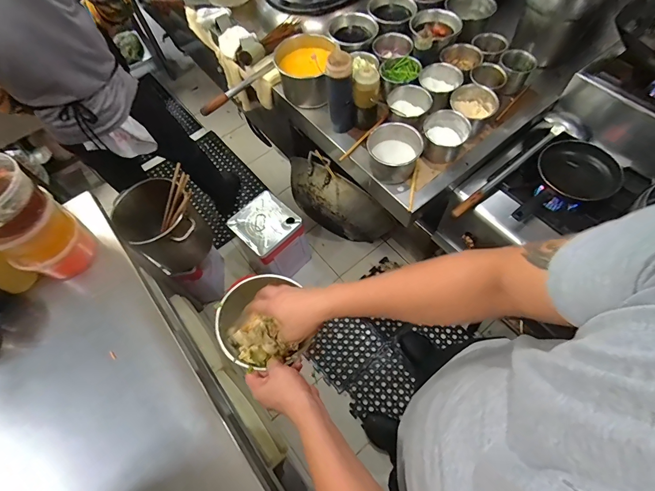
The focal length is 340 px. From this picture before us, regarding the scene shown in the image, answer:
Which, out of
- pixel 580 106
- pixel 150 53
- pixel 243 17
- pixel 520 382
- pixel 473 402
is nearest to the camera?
pixel 520 382

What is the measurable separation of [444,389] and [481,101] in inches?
32.21

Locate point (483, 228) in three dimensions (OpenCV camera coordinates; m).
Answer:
(0.447, -0.049, 0.962)

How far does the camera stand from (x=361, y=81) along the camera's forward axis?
2.803 ft

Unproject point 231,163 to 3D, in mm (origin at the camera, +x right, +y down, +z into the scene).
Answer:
(-573, -490, 2008)

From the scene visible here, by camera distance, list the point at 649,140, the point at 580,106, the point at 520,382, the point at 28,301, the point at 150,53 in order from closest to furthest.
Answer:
the point at 520,382
the point at 28,301
the point at 649,140
the point at 580,106
the point at 150,53

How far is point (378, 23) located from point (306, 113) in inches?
14.31

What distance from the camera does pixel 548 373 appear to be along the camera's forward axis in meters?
0.27

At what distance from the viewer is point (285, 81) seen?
1003 mm

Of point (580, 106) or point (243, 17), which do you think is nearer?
point (580, 106)

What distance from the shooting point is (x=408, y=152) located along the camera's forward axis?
907 millimetres

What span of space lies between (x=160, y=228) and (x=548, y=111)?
52.56 inches

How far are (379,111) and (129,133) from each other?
0.82 metres

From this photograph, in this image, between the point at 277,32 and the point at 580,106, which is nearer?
the point at 580,106

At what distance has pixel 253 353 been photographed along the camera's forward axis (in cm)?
57.1

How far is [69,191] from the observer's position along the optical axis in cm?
183.9

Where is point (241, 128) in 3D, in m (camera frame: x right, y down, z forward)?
(-0.539, -0.735, 2.113)

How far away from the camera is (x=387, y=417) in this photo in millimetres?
1339

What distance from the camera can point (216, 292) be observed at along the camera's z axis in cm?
151.7

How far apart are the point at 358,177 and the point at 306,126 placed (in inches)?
10.15

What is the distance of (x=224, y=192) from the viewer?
70.21 inches

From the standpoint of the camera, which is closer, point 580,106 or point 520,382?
point 520,382

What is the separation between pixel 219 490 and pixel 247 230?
0.95 metres
